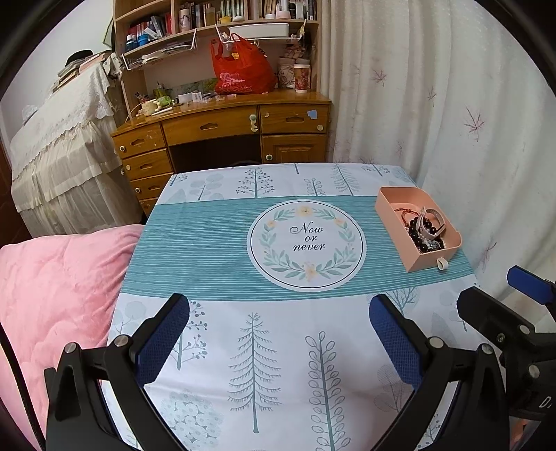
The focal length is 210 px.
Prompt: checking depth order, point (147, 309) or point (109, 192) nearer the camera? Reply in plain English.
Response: Of the two, point (147, 309) and point (109, 192), the one nearest the camera is point (147, 309).

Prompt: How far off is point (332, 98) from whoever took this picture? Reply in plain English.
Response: The distance from the camera to point (332, 98) is 33.8 in.

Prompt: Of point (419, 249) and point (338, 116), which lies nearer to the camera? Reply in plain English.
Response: Of point (419, 249) and point (338, 116), the shallower in depth is point (419, 249).

